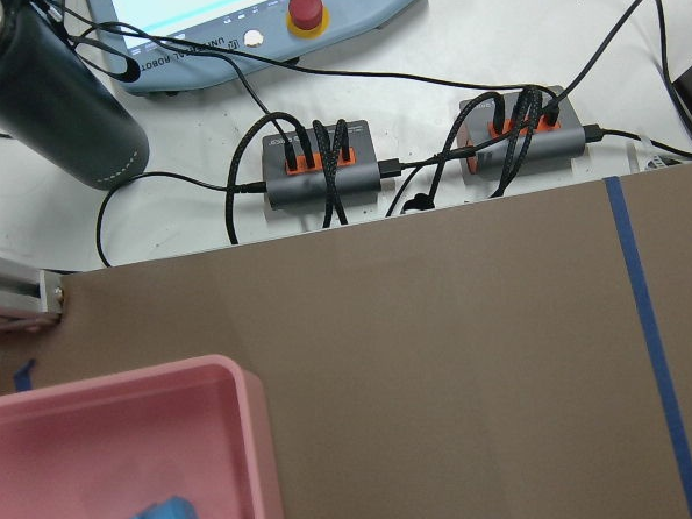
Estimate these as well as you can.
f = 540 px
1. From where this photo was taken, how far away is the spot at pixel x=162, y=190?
477mm
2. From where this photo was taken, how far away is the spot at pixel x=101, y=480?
331mm
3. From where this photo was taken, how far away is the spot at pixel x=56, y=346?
346mm
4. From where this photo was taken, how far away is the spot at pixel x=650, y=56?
494mm
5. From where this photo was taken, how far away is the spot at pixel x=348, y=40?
501mm
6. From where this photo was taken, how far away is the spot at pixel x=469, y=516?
325mm
